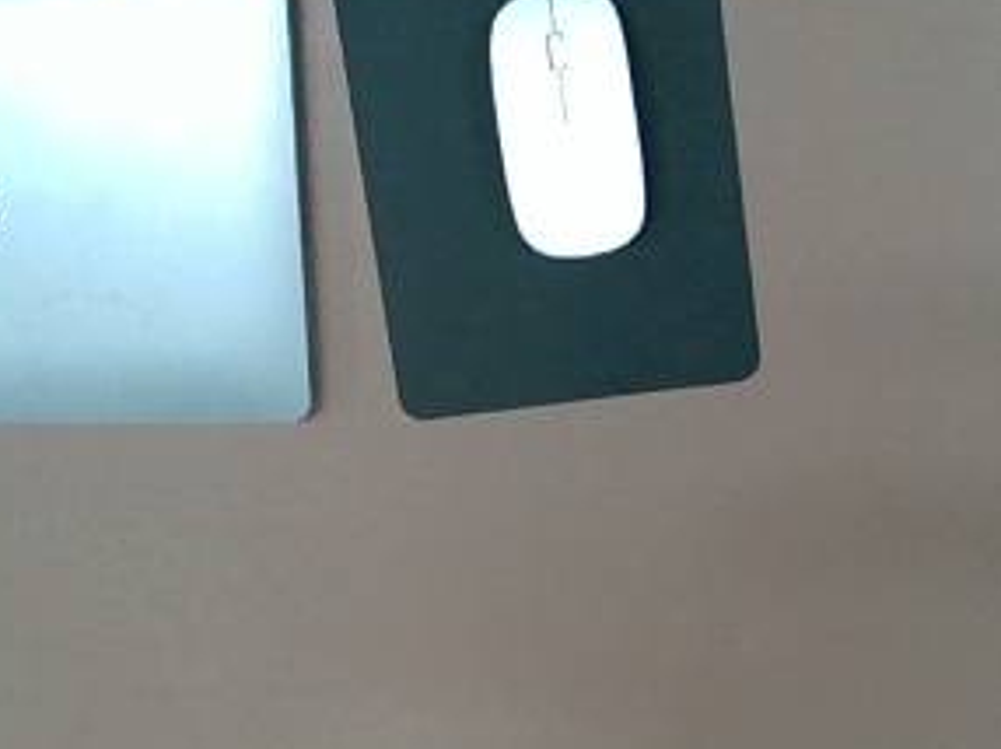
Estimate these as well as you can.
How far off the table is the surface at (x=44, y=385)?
0.0 inches
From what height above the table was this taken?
23.6 inches
